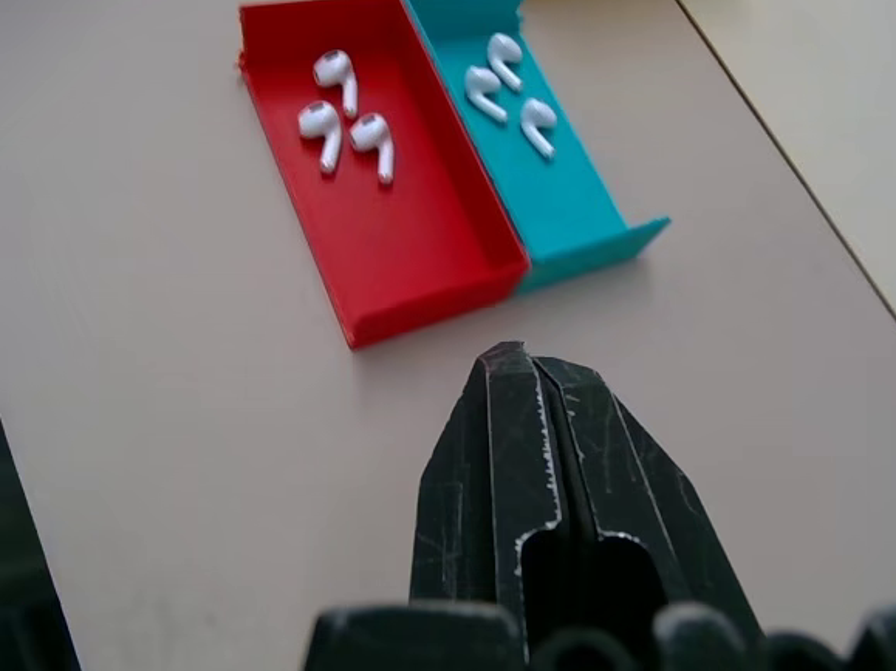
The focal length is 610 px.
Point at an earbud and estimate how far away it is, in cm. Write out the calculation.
Location: (331, 70)
Opposite edges: (323, 56), (357, 106)
Span in pixels = √((357 - 323)² + (106 - 56)²) = 60 px
Physical span ≈ 2.6 cm
Distance from the camera = focal length · physical span / span in pixels = 610 · 2.6 / 60 = 26.4 cm
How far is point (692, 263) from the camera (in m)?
0.29
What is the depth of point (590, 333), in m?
0.26
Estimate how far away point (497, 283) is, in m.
0.24
